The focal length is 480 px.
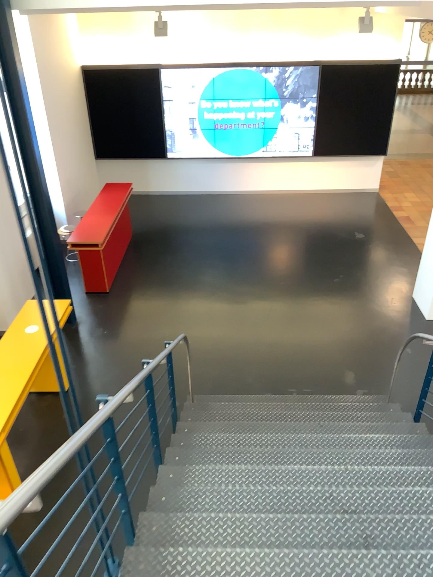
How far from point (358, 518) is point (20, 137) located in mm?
2423

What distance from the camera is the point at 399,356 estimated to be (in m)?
4.66

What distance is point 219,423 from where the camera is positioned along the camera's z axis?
419cm

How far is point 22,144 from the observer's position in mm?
1405

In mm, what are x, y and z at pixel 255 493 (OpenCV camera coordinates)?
(232, 1250, 2840)

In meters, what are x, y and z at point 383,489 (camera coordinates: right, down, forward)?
(1.01, 1.24, 2.89)

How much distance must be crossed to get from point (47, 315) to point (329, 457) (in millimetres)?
2501

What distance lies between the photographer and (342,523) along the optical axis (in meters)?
2.50

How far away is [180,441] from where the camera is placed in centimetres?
374

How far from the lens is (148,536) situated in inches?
91.8

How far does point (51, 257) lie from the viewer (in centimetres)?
157

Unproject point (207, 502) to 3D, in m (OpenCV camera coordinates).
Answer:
(-0.05, 1.25, 2.72)

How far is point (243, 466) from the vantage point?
3.25m

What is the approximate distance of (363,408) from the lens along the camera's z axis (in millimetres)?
4625
